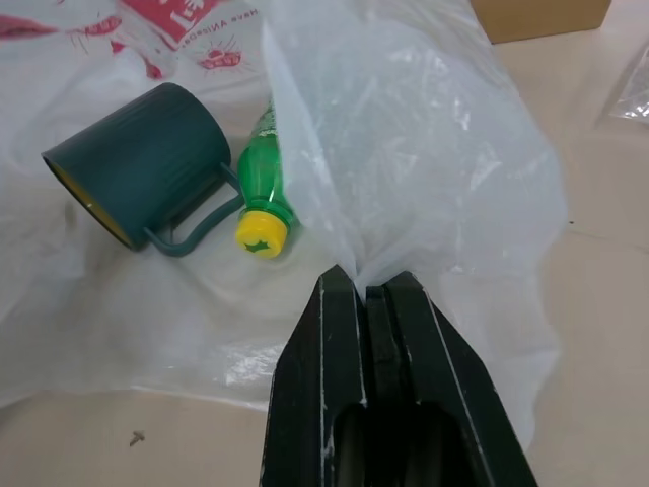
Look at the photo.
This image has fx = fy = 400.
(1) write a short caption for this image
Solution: A black gripper pinches a thin white plastic bag near a dark mug and a small bottle.
(2) Which has the lower depth value, the spot at [439, 103] or the green bottle seen at [266, 172]?
Solution: The spot at [439, 103]
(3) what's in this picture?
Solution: A wrist-camera view of a black two-jaw gripper at a crumpled translucent plastic bag, with a dark green mug and a green bottle with a yellow cap lying on their sides next to it.
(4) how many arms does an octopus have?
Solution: An octopus has eight arms.
(5) need distance the green bottle seen at [266, 172] to the teal mug seen at [143, 163]
Solution: 7.4 cm
(6) Depth to the teal mug seen at [143, 163], please.
Solution: 23.6 cm
